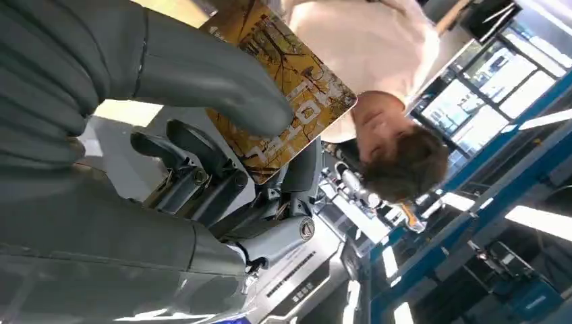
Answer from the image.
Assess if pixel (517, 280) is at a larger distance from the camera than pixel (537, 90). (yes/no)
Answer:
no
What's the range from the camera to pixel (478, 136), in m?
Answer:
4.60
Of pixel (285, 302) and pixel (357, 33), which sits deeper in the scene?
Answer:
pixel (285, 302)
Measure how far pixel (349, 158) and pixel (478, 136) are from each other. [m]
Answer:
3.76
Can you tell how far pixel (529, 284) is from the camera, in m?
Answer:
1.52
Work out how far pixel (349, 158) is from the camera's viewpoint. [m]
Answer:
1.95
